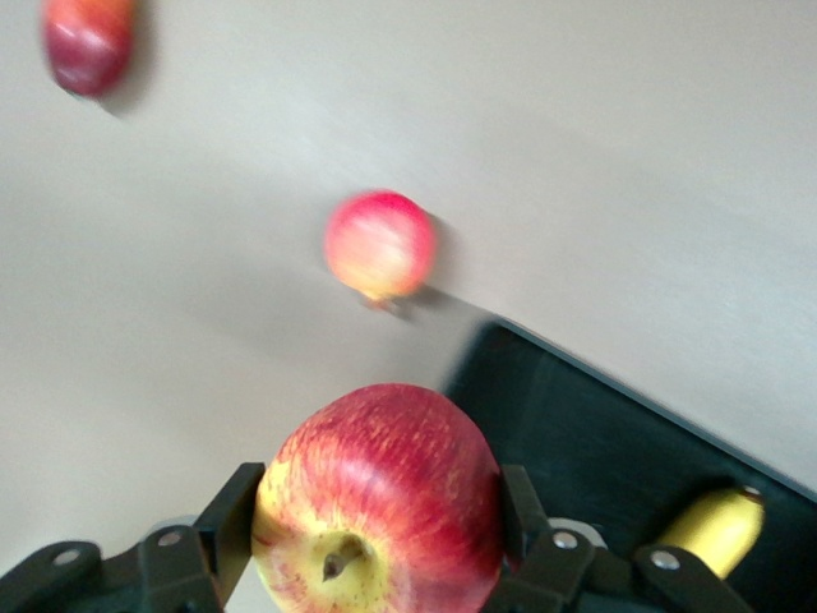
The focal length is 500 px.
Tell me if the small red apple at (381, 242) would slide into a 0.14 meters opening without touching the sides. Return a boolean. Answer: true
